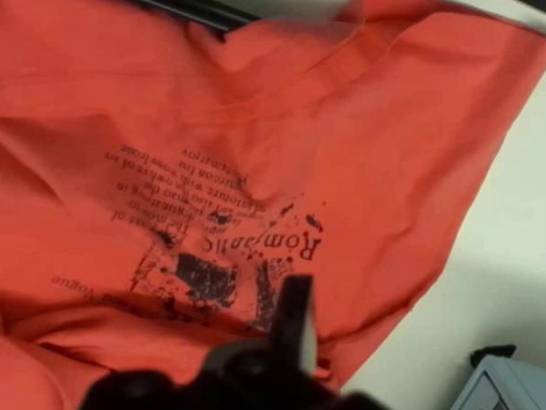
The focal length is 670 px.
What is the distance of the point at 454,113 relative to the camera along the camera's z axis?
1.527 feet

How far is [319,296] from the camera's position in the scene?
0.53m

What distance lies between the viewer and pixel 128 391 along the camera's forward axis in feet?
0.36

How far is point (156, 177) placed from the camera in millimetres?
445

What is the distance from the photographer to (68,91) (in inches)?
16.59

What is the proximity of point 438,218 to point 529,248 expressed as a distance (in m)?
0.10

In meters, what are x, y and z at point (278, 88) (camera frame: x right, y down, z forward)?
(0.004, -0.071, 0.414)

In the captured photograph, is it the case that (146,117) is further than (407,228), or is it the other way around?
(407,228)

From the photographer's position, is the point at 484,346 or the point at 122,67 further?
the point at 484,346

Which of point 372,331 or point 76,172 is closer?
point 76,172

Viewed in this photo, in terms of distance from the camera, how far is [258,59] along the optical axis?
1.335 feet

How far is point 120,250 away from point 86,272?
0.03 metres

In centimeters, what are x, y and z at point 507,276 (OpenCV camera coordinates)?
(19.9, 6.1, 54.6)

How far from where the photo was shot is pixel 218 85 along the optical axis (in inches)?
16.40

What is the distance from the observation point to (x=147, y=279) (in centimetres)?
49.7

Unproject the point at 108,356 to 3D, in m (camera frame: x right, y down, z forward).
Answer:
(-0.119, 0.112, 0.510)

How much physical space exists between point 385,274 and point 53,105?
26.7cm

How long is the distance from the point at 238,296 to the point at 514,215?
0.23 m

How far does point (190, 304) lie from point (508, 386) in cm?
25.8

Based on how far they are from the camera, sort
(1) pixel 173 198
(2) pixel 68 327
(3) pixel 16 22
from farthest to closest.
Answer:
(2) pixel 68 327
(1) pixel 173 198
(3) pixel 16 22

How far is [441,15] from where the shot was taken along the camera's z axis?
0.43 metres

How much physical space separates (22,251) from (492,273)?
0.36 meters

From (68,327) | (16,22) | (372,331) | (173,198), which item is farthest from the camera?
(372,331)
